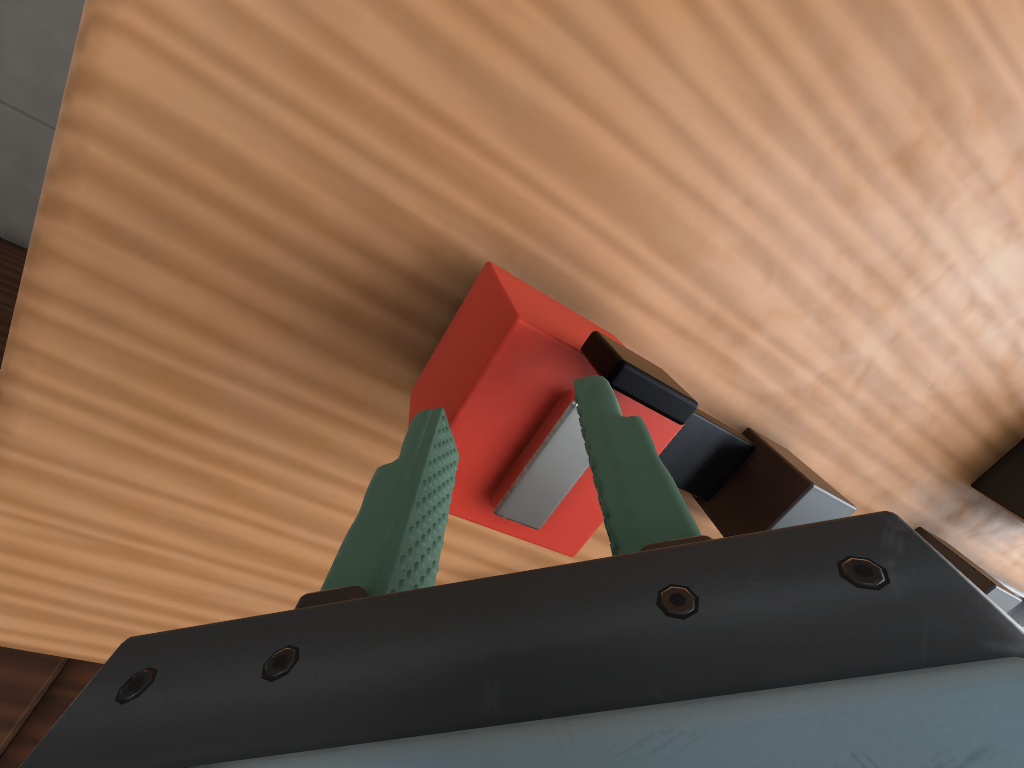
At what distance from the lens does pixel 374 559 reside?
0.091 meters

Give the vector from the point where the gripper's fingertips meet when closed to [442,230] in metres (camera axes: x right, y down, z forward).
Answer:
(-0.039, -0.096, 0.103)

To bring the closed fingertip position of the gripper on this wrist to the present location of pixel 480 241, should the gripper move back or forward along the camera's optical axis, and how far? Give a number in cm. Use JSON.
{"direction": "forward", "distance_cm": 10.9}

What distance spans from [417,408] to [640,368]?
0.418ft

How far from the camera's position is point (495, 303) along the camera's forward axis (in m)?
0.194

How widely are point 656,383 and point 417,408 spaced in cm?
13.0

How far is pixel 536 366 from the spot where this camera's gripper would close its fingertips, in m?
0.029

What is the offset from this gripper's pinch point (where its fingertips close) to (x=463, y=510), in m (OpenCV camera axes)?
(-0.021, 0.043, 0.046)

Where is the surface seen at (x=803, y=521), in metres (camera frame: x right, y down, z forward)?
(0.193, 0.091, 0.307)

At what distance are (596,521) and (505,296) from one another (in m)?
0.110

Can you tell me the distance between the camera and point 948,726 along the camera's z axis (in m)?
0.038

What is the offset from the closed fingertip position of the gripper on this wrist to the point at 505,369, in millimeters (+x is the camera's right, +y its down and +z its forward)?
(-3, -17, 20)

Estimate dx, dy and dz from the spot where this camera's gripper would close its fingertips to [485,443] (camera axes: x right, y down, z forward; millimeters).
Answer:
(-11, 12, 33)

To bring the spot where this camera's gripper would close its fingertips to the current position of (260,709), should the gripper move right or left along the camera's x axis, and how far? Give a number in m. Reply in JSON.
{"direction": "left", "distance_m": 0.030}

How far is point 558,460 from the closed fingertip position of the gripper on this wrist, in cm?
3.9

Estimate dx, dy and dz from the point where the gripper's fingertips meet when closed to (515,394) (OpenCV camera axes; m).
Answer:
(0.001, -0.008, 0.025)

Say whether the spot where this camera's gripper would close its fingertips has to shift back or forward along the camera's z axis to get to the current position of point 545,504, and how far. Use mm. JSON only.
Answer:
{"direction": "forward", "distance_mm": 39}

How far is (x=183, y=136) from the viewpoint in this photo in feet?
0.717

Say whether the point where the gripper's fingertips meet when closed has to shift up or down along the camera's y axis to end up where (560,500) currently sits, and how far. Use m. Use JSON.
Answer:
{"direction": "down", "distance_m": 0.037}

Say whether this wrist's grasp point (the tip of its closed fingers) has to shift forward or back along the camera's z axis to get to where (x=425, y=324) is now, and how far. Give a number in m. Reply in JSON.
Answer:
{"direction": "forward", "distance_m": 0.126}
